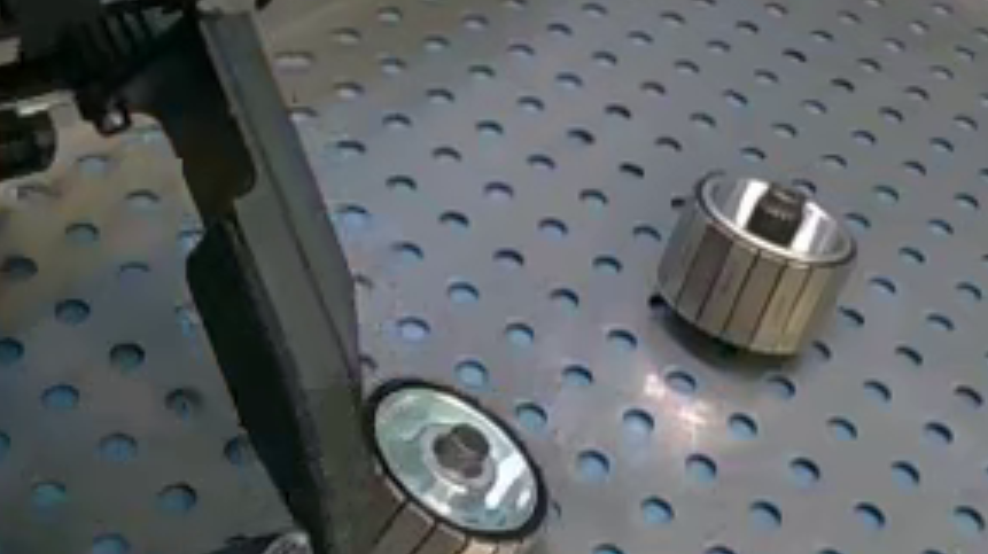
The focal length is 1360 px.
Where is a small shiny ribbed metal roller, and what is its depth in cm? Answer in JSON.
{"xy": [755, 263], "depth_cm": 25.3}
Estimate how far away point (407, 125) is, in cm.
30.3
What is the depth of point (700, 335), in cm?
27.7
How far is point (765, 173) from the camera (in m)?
0.317
